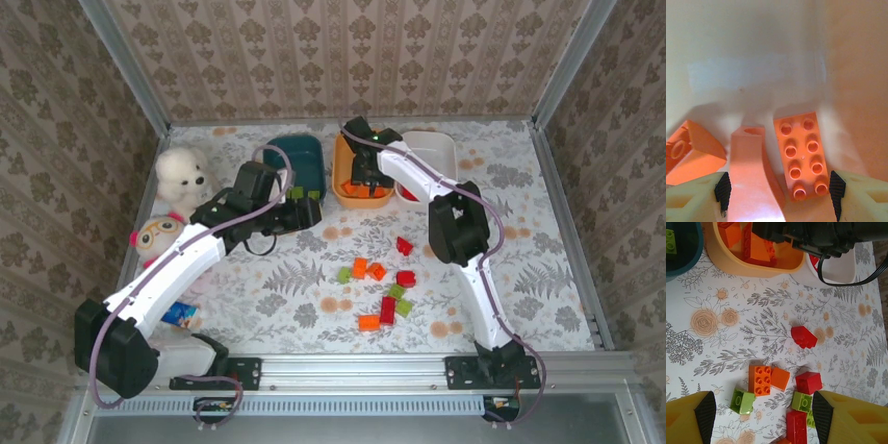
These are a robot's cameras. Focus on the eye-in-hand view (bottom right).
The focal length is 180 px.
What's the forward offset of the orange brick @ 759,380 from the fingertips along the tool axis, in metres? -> Still 0.157 metres.
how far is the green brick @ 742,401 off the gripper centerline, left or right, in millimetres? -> Should be 28 millimetres left.
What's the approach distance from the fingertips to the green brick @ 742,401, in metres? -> It's 0.118 metres.
